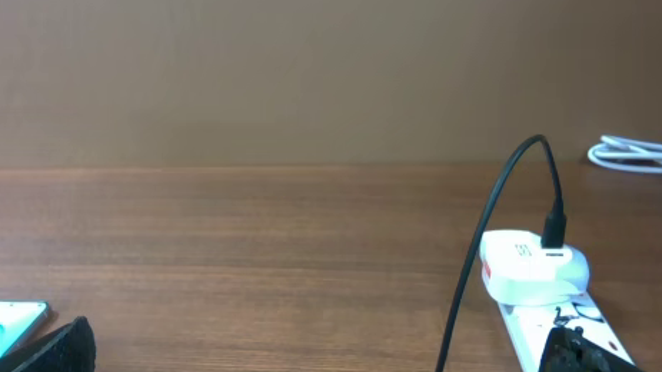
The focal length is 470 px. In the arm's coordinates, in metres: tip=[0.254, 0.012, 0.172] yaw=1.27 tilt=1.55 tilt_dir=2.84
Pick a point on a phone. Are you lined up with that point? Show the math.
Phone: at (0, 322)
Where the gripper would land if it went straight down: below the picture
Gap right in the picture ≈ -0.263 m
Gap up in the picture ≈ 0.209 m
Picture right, in the arm's axes = (cos(yaw), sin(yaw)) = (cos(1.27), sin(1.27)) = (0.296, 0.955)
Picture up, in the arm's axes = (-sin(yaw), cos(yaw)) = (-0.955, 0.296)
Move = gap right × picture right + gap up × picture up = -0.263 × (0.296, 0.955) + 0.209 × (-0.955, 0.296) = (-0.277, -0.189) m
New position = tip + move = (0.254, 0.012) + (-0.277, -0.189) = (-0.023, -0.177) m
Length of the move = √((-0.277)² + (-0.189)²) = 0.335 m
Lined up (within 0.02 m)? 0.335 ≥ 0.02, so no
